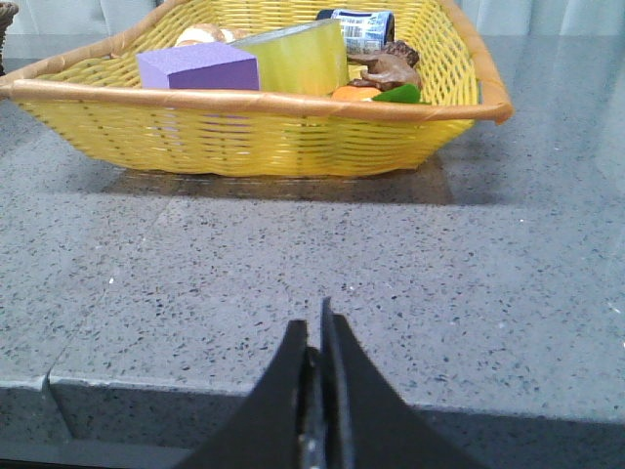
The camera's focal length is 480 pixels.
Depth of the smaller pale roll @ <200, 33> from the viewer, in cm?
about 44.2cm
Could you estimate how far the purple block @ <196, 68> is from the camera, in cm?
about 29.3cm
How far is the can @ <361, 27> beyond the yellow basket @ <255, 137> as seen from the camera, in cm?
about 21.4cm
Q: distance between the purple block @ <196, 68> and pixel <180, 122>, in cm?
about 4.2cm
